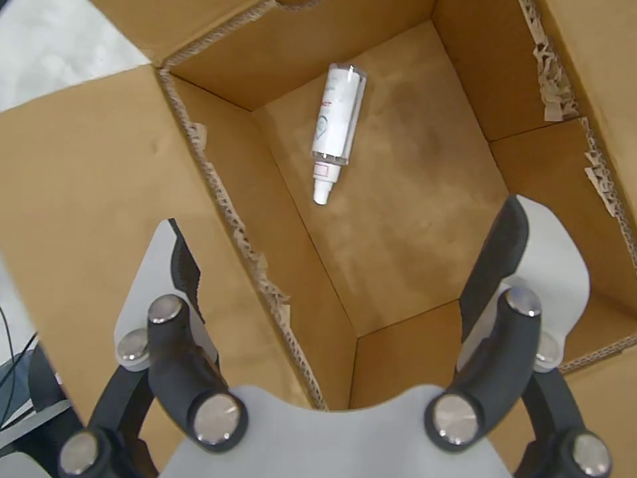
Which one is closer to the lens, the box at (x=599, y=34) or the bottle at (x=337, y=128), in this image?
The box.

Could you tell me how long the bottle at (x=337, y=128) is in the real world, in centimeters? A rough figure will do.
Roughly 15 cm.

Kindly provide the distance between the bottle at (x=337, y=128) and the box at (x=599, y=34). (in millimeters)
Roughly 219 mm.

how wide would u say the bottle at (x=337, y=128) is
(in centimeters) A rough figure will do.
Roughly 4 cm.

